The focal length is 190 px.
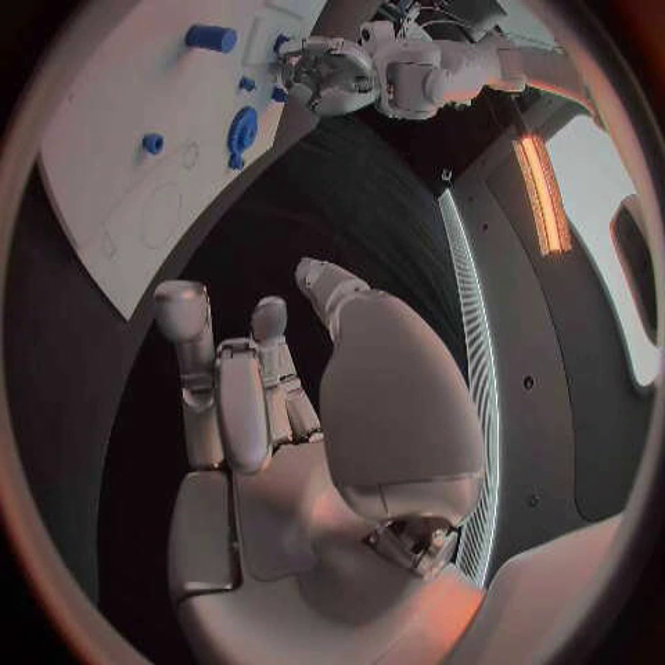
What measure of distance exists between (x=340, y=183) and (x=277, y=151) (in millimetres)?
851

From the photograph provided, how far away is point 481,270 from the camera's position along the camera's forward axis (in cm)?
137.1

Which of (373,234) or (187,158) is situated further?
(373,234)

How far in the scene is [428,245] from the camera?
1482 millimetres

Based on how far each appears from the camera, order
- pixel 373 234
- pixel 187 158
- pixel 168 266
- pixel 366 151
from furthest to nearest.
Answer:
pixel 366 151
pixel 373 234
pixel 168 266
pixel 187 158

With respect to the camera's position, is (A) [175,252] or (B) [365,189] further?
(B) [365,189]

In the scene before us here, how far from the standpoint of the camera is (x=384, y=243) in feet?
3.64

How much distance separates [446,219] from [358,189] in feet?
5.81

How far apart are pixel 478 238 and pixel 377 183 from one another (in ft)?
3.98

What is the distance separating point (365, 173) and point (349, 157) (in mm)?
181

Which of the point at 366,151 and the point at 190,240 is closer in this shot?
the point at 190,240

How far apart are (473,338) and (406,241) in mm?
823

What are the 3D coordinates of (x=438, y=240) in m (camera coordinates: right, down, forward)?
(1.182, -0.780, 1.684)

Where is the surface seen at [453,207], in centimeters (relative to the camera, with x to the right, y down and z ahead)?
(179.9, -142.2, 206.4)

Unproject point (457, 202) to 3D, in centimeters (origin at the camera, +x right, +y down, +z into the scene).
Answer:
(185.0, -146.3, 201.4)

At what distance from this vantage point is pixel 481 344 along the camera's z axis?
1.16 m

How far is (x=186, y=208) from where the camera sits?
0.570ft

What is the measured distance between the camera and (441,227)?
1916mm

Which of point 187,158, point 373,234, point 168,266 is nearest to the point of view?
point 187,158

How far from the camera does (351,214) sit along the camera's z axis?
1.03 metres

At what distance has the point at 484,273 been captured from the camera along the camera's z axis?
52.58 inches

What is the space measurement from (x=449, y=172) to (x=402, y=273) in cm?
260.9

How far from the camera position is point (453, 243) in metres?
1.84
